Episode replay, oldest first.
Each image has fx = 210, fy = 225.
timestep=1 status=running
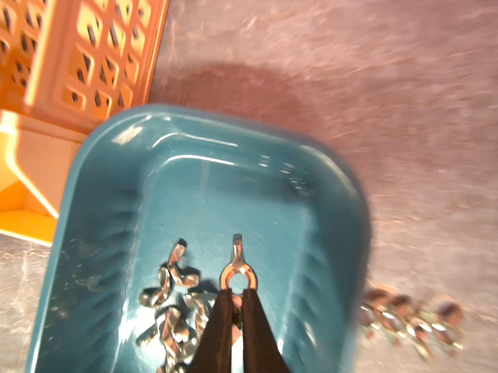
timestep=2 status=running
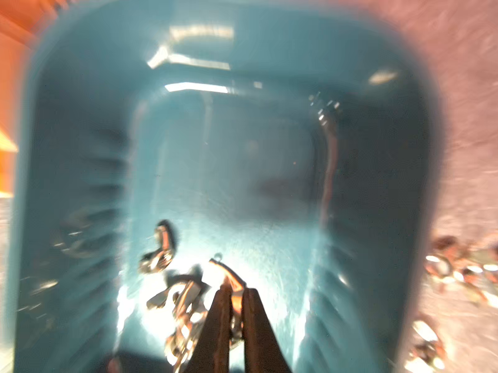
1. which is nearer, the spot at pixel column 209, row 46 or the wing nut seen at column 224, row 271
The spot at pixel column 209, row 46.
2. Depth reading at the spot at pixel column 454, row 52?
15 cm.
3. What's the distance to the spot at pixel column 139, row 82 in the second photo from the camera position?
12 cm.
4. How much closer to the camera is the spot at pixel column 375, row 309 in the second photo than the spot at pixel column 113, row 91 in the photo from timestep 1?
3 cm.
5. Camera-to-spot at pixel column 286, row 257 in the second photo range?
15 cm.
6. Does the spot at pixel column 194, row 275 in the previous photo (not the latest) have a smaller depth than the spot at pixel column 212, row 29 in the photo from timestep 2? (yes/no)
No.
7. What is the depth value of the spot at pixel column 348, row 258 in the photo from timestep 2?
12 cm.
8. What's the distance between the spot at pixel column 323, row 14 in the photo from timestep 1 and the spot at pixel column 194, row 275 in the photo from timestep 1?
23 cm.
